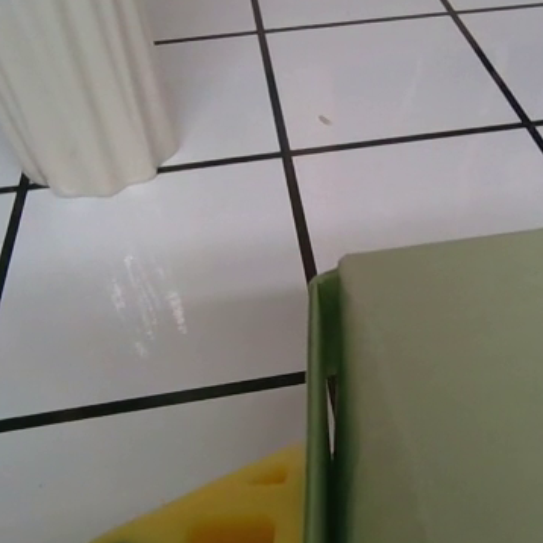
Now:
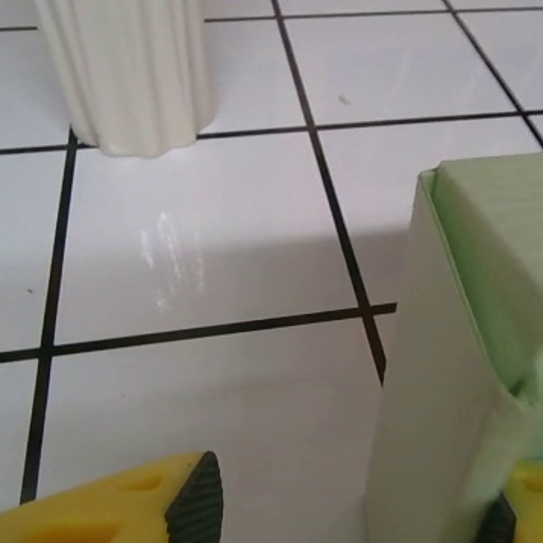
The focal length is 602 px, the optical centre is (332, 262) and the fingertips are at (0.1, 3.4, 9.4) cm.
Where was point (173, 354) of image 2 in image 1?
[104, 432]
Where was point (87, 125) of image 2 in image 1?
[33, 165]
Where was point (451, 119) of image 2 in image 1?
[444, 135]
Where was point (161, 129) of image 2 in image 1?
[114, 166]
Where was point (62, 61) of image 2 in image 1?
out of view
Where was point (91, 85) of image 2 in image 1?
[27, 123]
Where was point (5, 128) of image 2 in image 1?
out of view
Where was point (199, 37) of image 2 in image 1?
[148, 62]
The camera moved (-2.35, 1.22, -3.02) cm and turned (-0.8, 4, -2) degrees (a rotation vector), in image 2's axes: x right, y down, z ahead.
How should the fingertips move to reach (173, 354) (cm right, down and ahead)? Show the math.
Match in image 1: (104, 432)
Lens distortion: small
Corrected for the turn = (104, 432) rotated by (0.8, -4, 2) degrees = (50, 419)
Disparity in x = 50 - 173 = -123 px
Pixels from centre = 50 - 332 = -282 px
Depth = (focal length * move right - pixels from centre * move ahead) / disparity = (602 * (-2.35) - (-282) * (-3.02)) / (-123) = (-1414.7 - 851.64) / (-123) = -2266.34 / (-123) = 18.4 cm
Right of the camera = (x - centre x) * depth / focal length = (173 - 332) * 18.4 / 602 = -4.9 cm
Down from the camera = (y - centre y) * depth / focal length = (354 - 262) * 18.4 / 602 = 2.8 cm
From the fingertips = (right, down, depth) - fingertips = (-4.9, 2.8, 18.4) - (0.1, 3.4, 9.4) = (-5.0, -0.6, 9.0) cm
Is that point where the fingertips would close? no
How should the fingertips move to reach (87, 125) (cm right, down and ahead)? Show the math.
Match in image 1: (33, 165)
Lens distortion: small
Corrected for the turn = (33, 165) rotated by (0.8, -4, 2) degrees = (-18, 141)
Disparity in x = -18 - 87 = -105 px
Pixels from centre = -18 - 332 = -350 px
Depth = (focal length * move right - pixels from centre * move ahead) / disparity = (602 * (-2.35) - (-350) * (-3.02)) / (-105) = (-1414.7 - 1057) / (-105) = -2471.7 / (-105) = 23.5 cm
Right of the camera = (x - centre x) * depth / focal length = (87 - 332) * 23.5 / 602 = -9.6 cm
Down from the camera = (y - centre y) * depth / focal length = (125 - 262) * 23.5 / 602 = -5.3 cm
From the fingertips = (right, down, depth) - fingertips = (-9.6, -5.3, 23.5) - (0.1, 3.4, 9.4) = (-9.7, -8.7, 14.1) cm
Is that point where the fingertips would close? no
